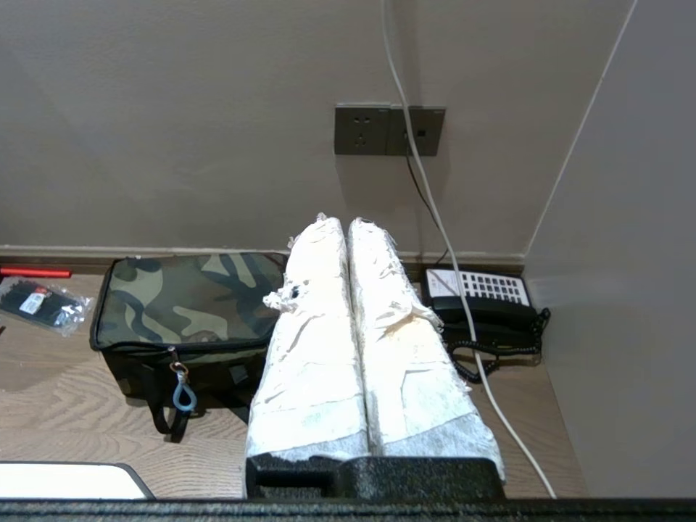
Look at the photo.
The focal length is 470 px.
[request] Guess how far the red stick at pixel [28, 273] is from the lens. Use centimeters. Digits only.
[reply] 99.6
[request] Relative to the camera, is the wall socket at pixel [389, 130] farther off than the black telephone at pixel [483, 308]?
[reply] No
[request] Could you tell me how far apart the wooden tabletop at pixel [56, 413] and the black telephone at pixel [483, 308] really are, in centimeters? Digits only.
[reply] 82.3
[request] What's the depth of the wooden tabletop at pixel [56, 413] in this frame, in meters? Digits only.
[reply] 0.794
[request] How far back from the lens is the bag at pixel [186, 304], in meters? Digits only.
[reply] 0.755
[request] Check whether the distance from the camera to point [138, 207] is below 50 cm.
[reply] No
